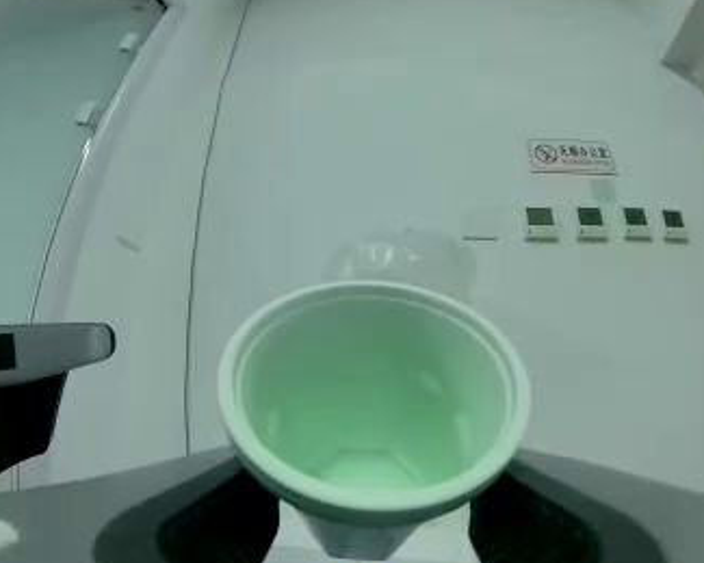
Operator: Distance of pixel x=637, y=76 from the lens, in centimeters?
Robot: 84.2 centimeters
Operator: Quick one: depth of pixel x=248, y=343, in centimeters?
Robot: 9.6 centimeters
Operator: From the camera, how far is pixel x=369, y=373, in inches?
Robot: 4.4 inches
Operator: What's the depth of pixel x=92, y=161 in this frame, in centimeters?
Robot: 79.2 centimeters
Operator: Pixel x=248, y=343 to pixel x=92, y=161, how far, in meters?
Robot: 1.077 meters
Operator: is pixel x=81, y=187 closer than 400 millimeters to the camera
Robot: no
